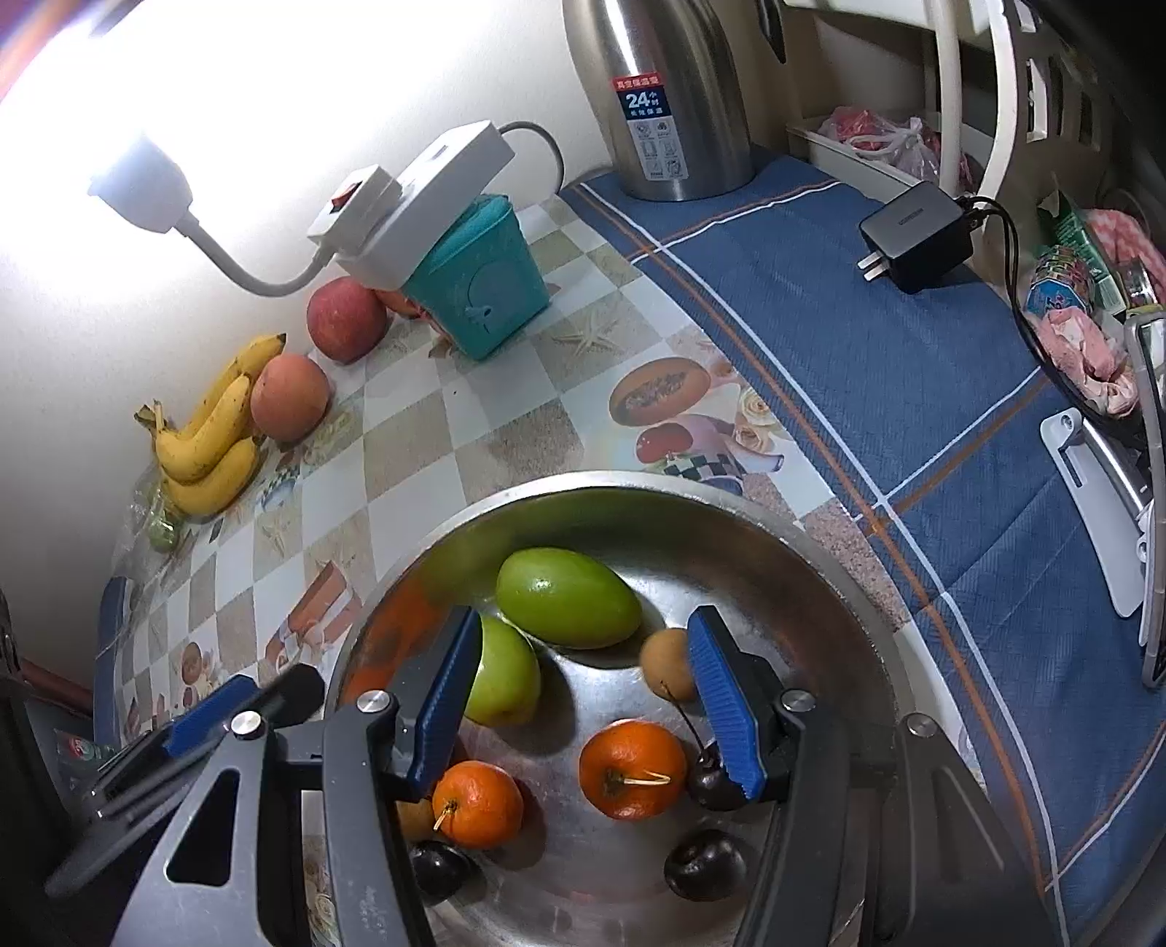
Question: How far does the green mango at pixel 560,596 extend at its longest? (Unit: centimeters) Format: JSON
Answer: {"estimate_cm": 5.6}

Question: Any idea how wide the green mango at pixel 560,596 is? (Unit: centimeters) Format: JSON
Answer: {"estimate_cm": 3.4}

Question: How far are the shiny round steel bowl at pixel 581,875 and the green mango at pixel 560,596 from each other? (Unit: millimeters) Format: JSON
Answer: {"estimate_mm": 118}

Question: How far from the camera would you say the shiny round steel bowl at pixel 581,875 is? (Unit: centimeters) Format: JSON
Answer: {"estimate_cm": 13.1}

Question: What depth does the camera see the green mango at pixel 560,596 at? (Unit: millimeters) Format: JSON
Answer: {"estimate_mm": 154}

